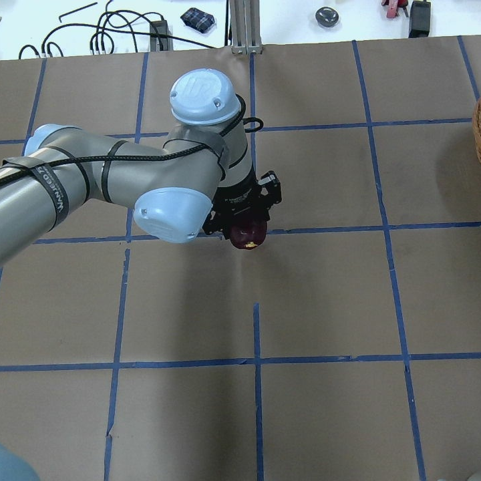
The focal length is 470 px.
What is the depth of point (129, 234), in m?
0.900
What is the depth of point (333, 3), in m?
1.226
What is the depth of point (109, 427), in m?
0.751
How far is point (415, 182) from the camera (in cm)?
90.8
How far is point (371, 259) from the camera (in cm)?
84.8
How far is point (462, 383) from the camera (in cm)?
75.2
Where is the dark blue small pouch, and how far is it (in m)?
(198, 20), 1.208 m
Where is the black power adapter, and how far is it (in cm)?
(419, 23), 115.2 cm
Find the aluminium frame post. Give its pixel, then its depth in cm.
(244, 15), 97.2 cm
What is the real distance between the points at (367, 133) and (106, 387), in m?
0.693
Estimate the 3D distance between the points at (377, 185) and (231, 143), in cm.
45.3
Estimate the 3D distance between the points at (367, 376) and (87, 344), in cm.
47.9
